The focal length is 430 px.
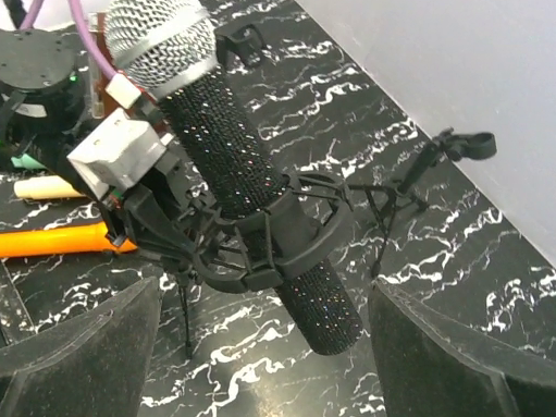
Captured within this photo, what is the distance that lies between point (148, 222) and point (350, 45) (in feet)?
2.192

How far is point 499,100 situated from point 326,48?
13.97 inches

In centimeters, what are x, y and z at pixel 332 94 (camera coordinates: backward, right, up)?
(-81.0, 10.1, 21.2)

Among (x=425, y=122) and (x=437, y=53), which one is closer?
(x=437, y=53)

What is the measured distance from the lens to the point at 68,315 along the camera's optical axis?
0.546 m

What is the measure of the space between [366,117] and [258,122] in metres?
0.201

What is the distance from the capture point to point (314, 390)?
1.789 feet

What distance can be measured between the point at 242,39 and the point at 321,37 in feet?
1.205

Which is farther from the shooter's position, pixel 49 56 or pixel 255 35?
pixel 255 35

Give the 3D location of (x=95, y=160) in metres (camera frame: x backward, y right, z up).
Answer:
(-0.273, -0.118, 0.031)

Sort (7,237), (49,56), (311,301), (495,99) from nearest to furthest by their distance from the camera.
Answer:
(311,301)
(49,56)
(7,237)
(495,99)

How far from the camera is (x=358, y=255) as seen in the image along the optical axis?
0.652m

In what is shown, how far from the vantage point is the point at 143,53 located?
8.15 inches

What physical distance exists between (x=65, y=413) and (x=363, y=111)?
0.780 meters

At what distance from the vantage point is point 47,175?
0.640 m

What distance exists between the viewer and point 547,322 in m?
0.643

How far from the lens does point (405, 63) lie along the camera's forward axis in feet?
2.527

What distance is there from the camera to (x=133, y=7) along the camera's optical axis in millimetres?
206

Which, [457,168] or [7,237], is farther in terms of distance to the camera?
[457,168]

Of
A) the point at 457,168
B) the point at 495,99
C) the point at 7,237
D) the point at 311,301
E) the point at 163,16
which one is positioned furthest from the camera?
the point at 457,168

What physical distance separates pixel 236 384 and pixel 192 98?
424mm

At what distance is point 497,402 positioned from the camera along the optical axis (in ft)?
0.213

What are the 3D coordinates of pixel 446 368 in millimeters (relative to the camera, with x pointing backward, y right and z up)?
(-83, 33, -32)
